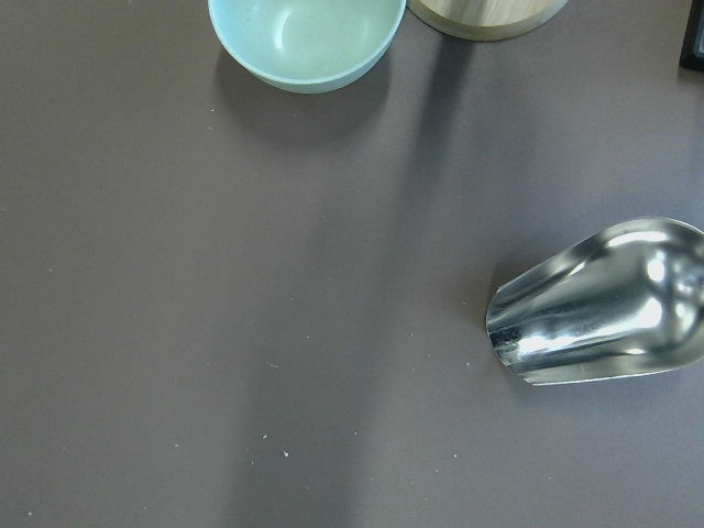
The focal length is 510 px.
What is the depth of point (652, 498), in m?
0.344
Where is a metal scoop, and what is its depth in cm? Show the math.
Position in the image: (609, 308)
Edge pixels: (590, 238), (605, 377)
Size in the image = sqrt((605 - 590)^2 + (377 - 238)^2) = 140 px
Real size: about 9.2 cm
Depth = focal length * real size / size in the image = 510 * 9.2 / 140 = 33.5 cm
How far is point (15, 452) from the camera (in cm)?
37.3
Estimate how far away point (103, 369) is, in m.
0.377
